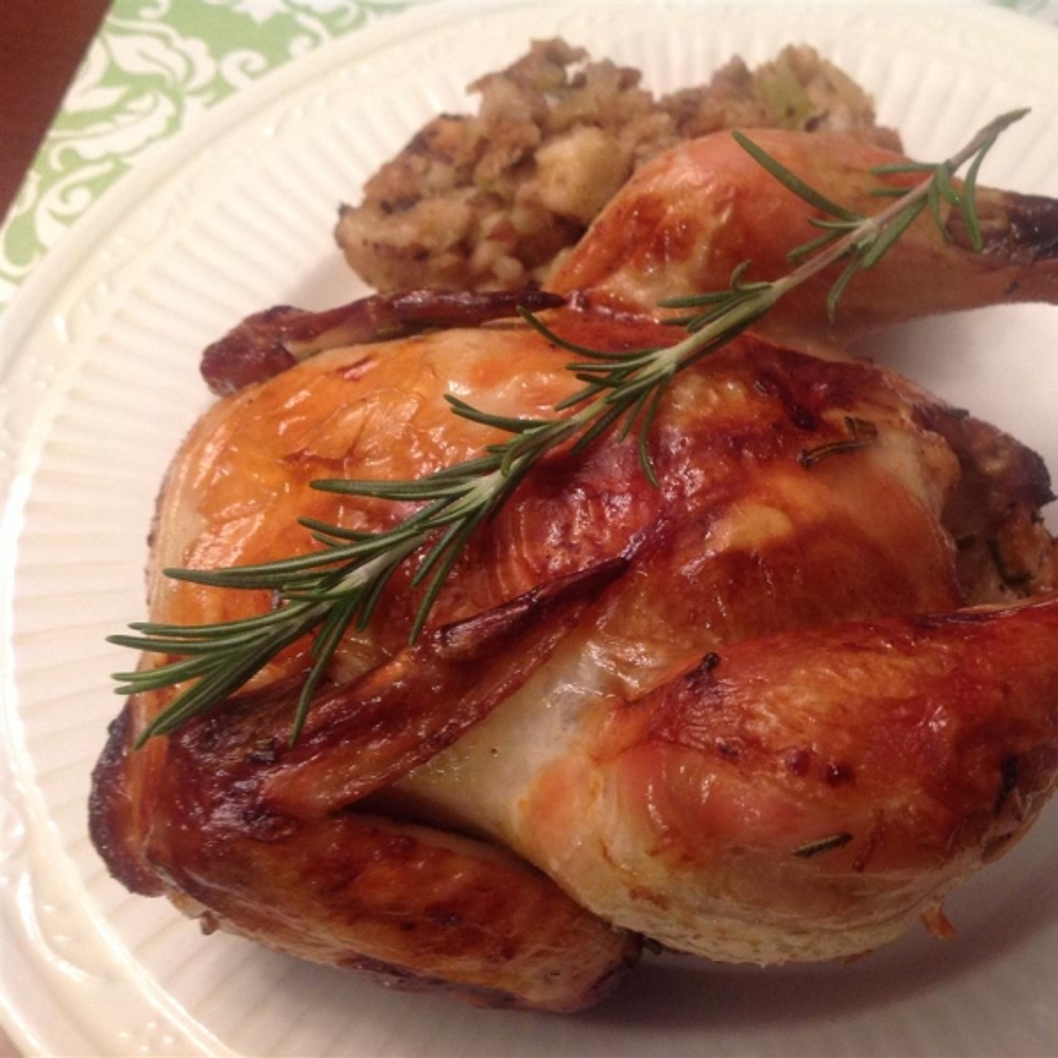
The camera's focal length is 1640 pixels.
Question: From this vantage point, how far off is the stuffing mound? [inches] Return JSON.
Answer: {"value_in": 11.8}

